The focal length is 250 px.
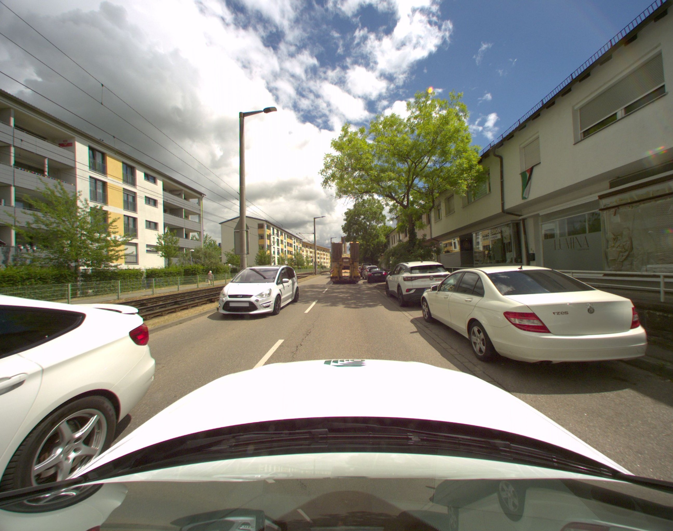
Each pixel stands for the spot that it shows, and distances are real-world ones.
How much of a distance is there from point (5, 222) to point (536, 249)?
29592 mm

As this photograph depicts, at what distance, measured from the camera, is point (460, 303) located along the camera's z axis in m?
4.52

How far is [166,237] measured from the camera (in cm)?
2671

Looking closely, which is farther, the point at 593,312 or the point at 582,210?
the point at 582,210

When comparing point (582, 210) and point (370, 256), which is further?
point (370, 256)

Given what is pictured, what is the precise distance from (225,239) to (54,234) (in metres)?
49.4

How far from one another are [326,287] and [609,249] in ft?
45.4

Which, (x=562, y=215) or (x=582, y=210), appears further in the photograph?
(x=562, y=215)

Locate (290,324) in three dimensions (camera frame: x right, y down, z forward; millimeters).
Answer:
(-1351, 1600, 6751)

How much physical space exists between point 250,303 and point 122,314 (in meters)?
5.15

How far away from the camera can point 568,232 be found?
10.3 meters

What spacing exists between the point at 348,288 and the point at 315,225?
87.1 feet

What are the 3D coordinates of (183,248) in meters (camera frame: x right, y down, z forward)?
(-21.90, -2.17, 34.89)

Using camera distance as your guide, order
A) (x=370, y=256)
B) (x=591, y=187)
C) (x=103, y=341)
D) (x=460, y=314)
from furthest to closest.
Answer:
(x=370, y=256)
(x=591, y=187)
(x=460, y=314)
(x=103, y=341)

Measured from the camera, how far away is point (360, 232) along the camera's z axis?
1686 inches

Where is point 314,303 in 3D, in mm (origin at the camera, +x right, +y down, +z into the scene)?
(-1124, 1596, 10375)

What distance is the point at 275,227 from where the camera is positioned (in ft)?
239

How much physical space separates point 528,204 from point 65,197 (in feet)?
106

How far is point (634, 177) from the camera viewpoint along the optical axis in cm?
716

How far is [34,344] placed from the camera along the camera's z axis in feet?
5.29

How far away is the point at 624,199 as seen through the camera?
24.1ft

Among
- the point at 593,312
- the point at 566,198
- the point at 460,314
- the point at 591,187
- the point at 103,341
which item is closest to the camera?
the point at 103,341

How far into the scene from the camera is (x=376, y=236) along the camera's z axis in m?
44.2
